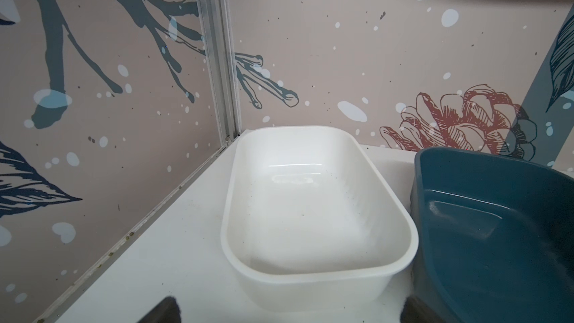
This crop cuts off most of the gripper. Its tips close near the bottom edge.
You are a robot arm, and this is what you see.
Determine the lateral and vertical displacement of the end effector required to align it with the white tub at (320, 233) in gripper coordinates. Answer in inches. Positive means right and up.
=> (1.6, -3.6)
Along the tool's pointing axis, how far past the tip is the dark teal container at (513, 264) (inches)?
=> 4.2
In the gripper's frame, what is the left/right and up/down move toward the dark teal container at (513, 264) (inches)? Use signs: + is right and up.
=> (9.2, -3.7)
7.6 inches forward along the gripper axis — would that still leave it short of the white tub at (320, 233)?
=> no
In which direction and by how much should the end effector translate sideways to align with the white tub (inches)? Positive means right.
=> 1.6
